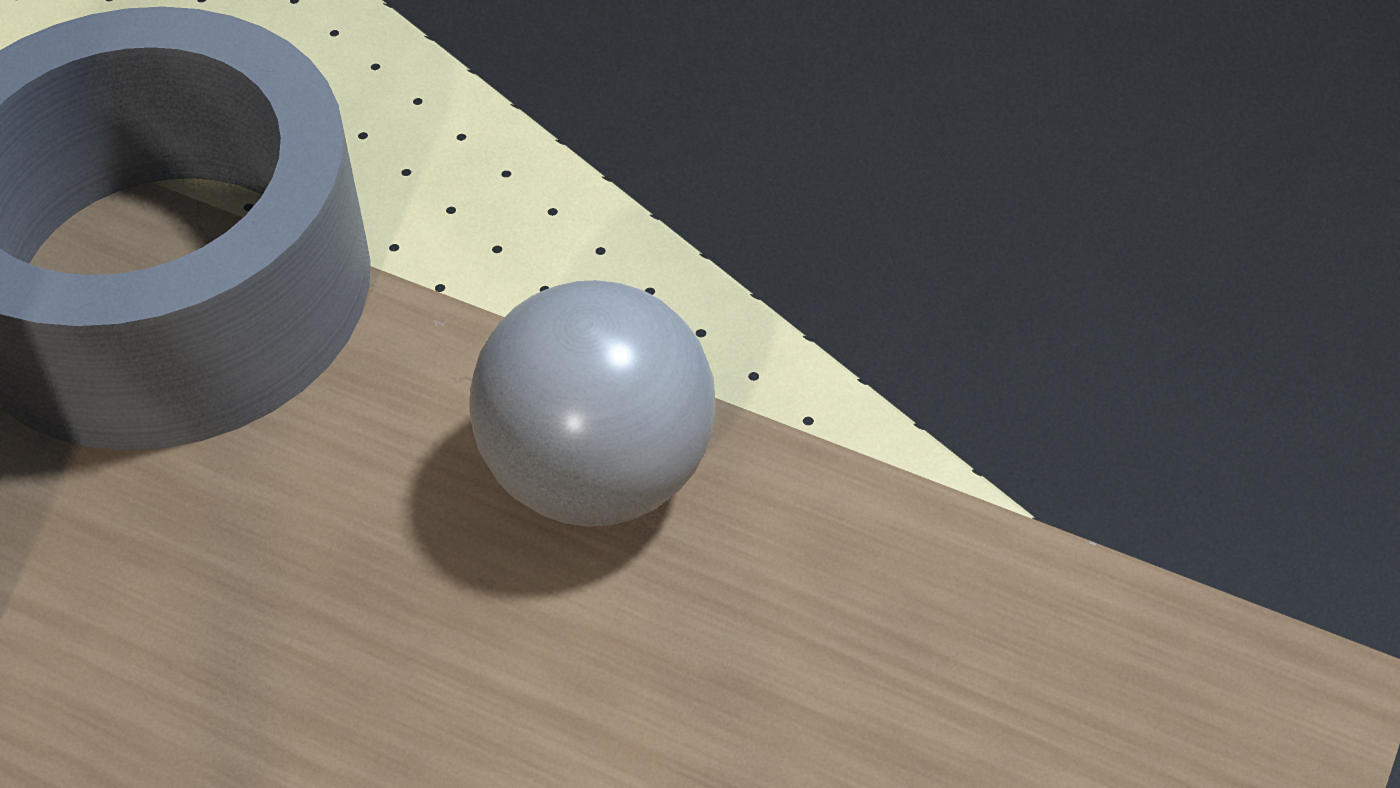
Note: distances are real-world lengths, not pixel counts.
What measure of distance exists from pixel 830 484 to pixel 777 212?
4.206ft

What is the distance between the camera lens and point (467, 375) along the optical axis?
0.52 meters

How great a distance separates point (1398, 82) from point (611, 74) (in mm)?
709

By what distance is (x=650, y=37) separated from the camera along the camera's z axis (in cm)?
189.9

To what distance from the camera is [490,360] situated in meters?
0.46

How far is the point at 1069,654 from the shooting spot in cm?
46.7

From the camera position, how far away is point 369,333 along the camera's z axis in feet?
1.73

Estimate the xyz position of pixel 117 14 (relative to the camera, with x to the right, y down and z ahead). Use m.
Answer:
(-0.150, -0.097, 0.529)

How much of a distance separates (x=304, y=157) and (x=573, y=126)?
134.5 centimetres

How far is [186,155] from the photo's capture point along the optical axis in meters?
0.55

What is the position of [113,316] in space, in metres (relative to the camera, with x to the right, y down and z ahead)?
(-0.133, -0.018, 0.468)

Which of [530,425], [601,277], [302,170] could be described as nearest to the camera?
[530,425]

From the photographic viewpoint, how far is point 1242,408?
1632 mm

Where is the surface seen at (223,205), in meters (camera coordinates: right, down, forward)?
(-0.128, -0.051, 0.554)

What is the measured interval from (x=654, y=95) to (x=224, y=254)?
4.581 feet

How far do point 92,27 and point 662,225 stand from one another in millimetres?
155

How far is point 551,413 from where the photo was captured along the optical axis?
1.472ft

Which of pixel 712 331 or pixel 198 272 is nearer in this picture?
pixel 198 272

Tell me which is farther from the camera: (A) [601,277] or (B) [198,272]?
(A) [601,277]

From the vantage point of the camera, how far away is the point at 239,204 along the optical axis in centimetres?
55.4

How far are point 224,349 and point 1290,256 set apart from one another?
1.39 metres

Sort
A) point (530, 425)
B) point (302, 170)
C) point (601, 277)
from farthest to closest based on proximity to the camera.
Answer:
point (601, 277) > point (302, 170) > point (530, 425)
